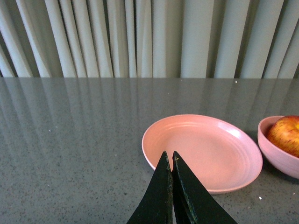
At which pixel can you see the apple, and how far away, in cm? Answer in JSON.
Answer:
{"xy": [286, 134], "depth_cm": 28.8}

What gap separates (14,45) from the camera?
2.109 feet

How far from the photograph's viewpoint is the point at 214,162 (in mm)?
308

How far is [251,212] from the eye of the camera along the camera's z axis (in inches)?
9.28

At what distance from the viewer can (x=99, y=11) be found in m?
0.577

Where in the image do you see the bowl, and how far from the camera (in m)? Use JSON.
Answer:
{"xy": [280, 156], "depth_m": 0.258}

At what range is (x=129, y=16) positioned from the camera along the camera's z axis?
0.588 meters

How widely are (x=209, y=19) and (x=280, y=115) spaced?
36.6 cm

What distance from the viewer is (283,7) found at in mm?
588

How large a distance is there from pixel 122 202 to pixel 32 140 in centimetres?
24.1

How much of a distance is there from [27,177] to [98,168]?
0.108 m

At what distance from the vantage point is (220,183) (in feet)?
0.890

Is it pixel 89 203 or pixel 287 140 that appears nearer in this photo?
pixel 89 203

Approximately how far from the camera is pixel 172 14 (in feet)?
1.988

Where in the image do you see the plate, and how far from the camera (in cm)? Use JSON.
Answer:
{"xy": [205, 149], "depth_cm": 33.6}

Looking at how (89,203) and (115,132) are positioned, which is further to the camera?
(115,132)

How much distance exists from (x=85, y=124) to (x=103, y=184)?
18.2 cm

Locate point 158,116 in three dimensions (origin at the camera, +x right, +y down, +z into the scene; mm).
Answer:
(22, 4, 454)

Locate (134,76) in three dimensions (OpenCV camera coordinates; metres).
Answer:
(-0.056, -0.148, 0.709)

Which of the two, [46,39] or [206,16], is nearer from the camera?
[206,16]
